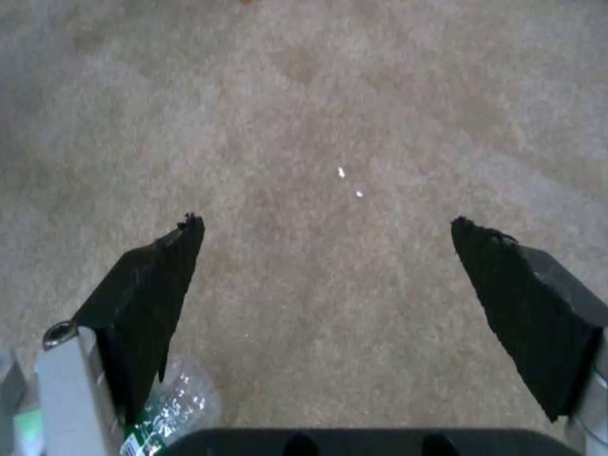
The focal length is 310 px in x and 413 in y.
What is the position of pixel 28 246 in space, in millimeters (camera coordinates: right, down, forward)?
(-294, 15, 326)

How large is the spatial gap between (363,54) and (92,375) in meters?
0.465

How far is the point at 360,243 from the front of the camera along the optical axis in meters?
0.333

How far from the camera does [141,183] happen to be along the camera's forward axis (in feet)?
1.179

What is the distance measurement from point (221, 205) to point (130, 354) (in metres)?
0.283

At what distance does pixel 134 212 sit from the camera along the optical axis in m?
0.344

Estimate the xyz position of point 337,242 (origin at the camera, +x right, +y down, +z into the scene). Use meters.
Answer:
(0.035, 0.012, 0.332)

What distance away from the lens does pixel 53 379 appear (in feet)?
0.194

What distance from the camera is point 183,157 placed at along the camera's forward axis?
1.231ft

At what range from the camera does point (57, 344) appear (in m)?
0.064

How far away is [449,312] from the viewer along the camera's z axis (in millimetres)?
304

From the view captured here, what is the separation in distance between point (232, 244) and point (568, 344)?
0.960 ft

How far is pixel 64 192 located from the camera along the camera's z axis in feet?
1.159

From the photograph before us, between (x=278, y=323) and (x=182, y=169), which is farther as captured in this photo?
(x=182, y=169)

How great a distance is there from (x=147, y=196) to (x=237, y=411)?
20.9cm

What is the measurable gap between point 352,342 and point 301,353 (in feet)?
0.161

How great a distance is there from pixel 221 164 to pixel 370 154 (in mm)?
181

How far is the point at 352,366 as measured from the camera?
11.16 inches

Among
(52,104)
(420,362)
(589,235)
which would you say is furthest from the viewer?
(52,104)

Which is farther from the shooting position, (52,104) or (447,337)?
(52,104)

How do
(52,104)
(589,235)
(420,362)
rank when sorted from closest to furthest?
(420,362)
(589,235)
(52,104)

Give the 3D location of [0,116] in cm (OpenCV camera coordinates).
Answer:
(-39.2, -10.7, 39.7)

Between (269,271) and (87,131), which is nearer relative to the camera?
(269,271)
